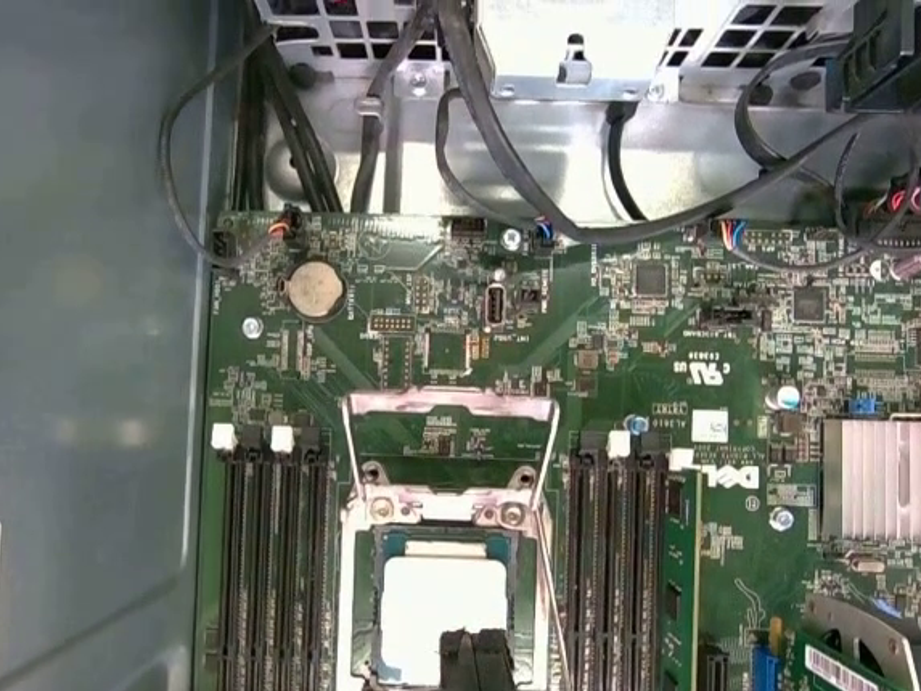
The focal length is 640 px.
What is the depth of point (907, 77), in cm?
17.1
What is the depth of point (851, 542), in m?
0.226
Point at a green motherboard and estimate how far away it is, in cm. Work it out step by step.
Pixel: (606, 386)
Endpoints: (203, 485), (822, 485)
Apparent span = 822 − 203 = 619 px
Physical span ≈ 22.4 cm
Distance from the camera = focal length × physical span / apparent span = 640 × 22.4 / 619 = 23.2 cm
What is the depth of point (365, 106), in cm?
25.0
